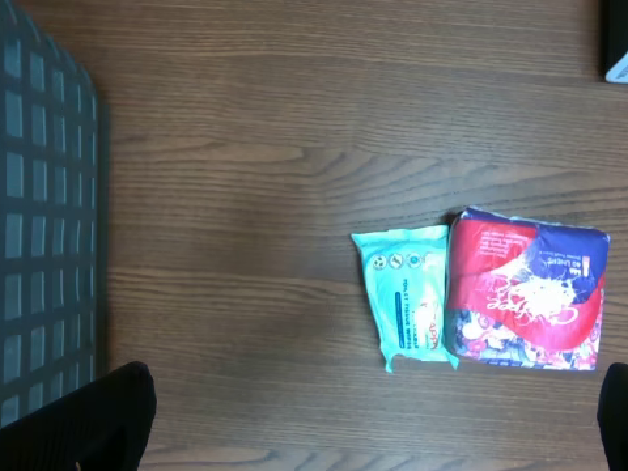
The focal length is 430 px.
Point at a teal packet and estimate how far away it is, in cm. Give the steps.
Pixel: (403, 254)
Opposite edges: (400, 229), (410, 357)
Span in the image = √((410 − 400)² + (357 − 229)²) = 128 px
Real span ≈ 11.5 cm
Distance from the camera = focal length × real span / span in the image = 430 × 11.5 / 128 = 38.6 cm
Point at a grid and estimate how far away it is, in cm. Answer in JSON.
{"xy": [22, 97], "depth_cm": 25.9}
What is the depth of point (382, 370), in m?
0.401
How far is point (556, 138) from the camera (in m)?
0.413
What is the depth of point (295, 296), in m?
0.398
